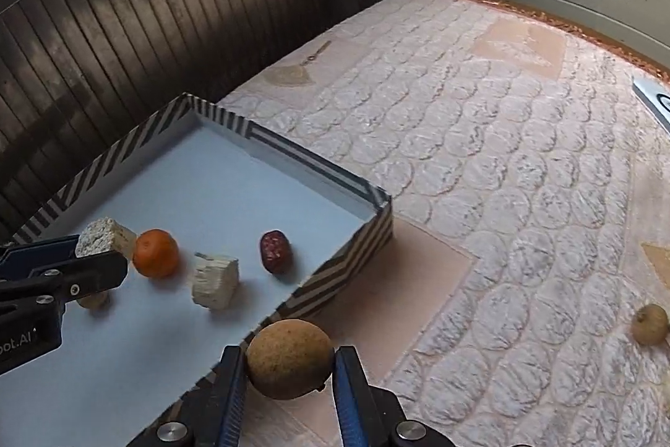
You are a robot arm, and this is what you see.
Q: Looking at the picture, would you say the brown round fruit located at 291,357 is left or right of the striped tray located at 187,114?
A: right
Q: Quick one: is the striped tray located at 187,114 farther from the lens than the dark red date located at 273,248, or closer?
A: farther
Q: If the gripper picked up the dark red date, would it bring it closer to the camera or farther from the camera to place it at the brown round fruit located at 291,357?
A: closer
